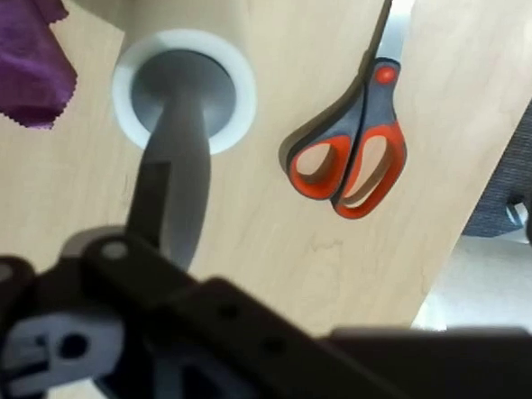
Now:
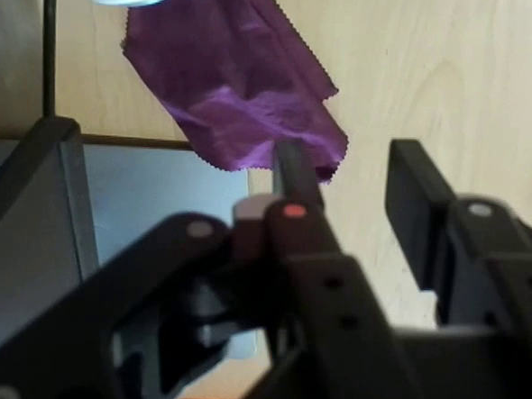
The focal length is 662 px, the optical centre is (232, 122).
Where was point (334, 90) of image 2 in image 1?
[63, 13]
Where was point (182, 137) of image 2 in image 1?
out of view
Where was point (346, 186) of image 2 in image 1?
[75, 126]
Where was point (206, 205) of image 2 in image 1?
out of view
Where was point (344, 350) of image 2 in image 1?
on the gripper
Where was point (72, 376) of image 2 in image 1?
on the gripper
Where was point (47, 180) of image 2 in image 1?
out of view
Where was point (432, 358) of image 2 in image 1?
on the gripper
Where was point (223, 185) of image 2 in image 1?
out of view
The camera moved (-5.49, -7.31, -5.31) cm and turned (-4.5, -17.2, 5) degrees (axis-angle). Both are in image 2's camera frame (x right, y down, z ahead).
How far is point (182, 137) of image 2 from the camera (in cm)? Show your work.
Same point in image 1: out of view, so can't triangulate
Depth by eye ≈ 48.6 cm
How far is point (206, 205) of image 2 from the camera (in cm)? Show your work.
Same point in image 1: out of view, so can't triangulate
Depth by eye ≈ 51.3 cm
